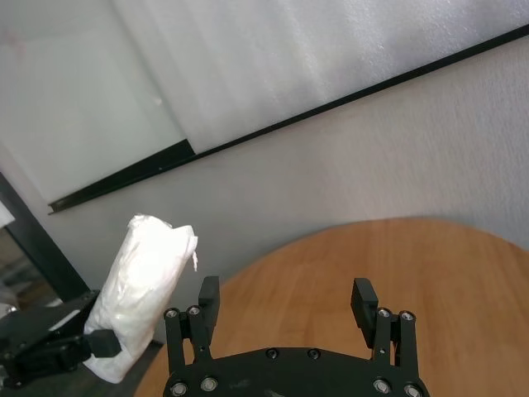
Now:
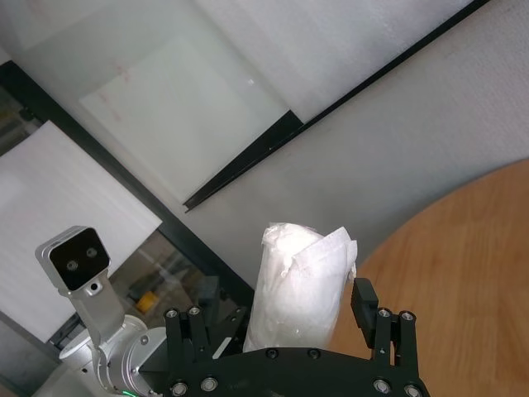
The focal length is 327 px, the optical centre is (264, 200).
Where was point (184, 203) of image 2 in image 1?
[50, 204]
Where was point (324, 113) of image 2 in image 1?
[214, 150]
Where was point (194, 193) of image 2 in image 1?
[66, 195]
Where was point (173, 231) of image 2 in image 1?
[27, 234]
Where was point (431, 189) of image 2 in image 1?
[288, 235]
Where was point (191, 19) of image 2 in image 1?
[112, 28]
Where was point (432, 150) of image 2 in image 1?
[293, 203]
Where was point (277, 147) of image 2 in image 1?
[166, 169]
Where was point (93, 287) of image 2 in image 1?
out of view
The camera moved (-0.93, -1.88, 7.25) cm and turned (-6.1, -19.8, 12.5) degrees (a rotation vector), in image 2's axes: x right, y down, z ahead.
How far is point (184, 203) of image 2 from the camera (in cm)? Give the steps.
In image 1: (50, 204)
Lens distortion: small
Corrected for the turn = (50, 204) rotated by (6.1, 19.8, -12.5) degrees = (187, 199)
Shift in y = 199 − 203 = -4 px, too small to triangulate
Depth ≈ 188.3 cm
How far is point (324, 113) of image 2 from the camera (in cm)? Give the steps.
In image 1: (214, 150)
Lens distortion: small
Corrected for the turn = (214, 150) rotated by (6.1, 19.8, -12.5) degrees = (314, 113)
Shift in x = 314 − 324 = -10 px
Pixels from centre = 314 − 264 = 50 px
Depth = (focal length × move right − pixels from centre × move ahead) / shift = (327 × (-0.93) − 50 × 7.25) / (-10) = (-304.11 − 362.5) / (-10) = -666.61 / (-10) = 66.7 cm
